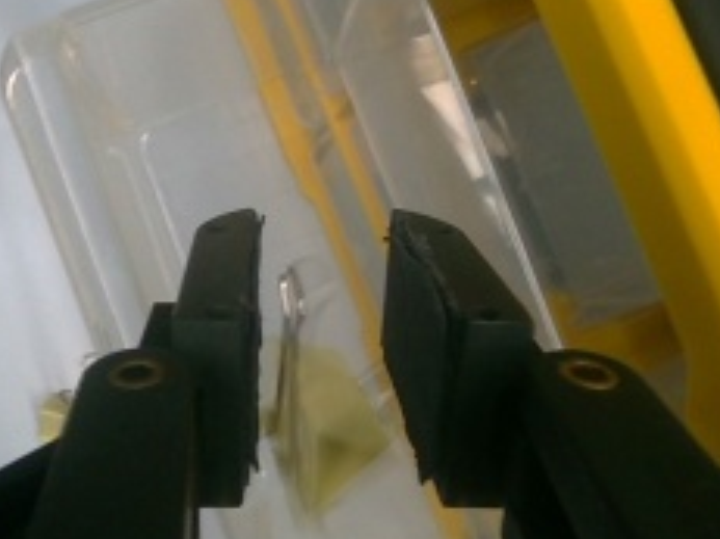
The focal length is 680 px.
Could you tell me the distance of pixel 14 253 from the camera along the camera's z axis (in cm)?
38.2

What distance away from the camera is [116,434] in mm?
62

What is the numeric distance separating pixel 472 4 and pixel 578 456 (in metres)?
0.17

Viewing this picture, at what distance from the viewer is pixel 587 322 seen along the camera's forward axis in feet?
0.74

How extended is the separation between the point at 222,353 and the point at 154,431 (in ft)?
0.05

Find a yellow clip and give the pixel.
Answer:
(319, 419)

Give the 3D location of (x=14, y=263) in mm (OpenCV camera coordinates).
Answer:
(-207, -3, 382)

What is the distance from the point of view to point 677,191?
0.11 metres

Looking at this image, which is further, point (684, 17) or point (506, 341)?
point (684, 17)

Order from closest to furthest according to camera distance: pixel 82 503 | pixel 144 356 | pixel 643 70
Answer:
pixel 82 503
pixel 144 356
pixel 643 70

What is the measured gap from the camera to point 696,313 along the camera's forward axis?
120mm

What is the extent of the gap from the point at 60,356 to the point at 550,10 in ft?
1.15

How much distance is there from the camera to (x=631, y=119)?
116 millimetres

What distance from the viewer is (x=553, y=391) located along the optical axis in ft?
0.24

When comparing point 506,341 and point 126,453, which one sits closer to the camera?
point 126,453

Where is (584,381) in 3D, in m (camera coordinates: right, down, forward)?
(0.024, 0.012, 0.079)

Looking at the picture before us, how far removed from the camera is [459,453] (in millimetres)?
84
